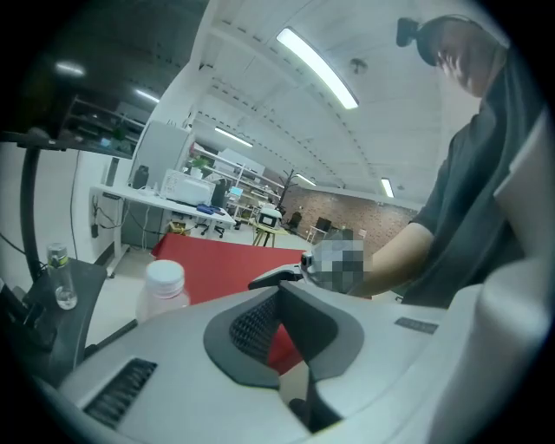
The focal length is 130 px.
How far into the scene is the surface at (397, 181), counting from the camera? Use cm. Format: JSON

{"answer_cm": 287.4}

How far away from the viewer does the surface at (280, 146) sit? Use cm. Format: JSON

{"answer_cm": 383.8}

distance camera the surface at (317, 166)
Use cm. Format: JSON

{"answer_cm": 395.9}

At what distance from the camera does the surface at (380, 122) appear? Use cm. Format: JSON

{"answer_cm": 150.9}

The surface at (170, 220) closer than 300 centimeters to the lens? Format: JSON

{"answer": true}

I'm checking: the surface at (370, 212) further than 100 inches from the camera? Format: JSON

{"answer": true}

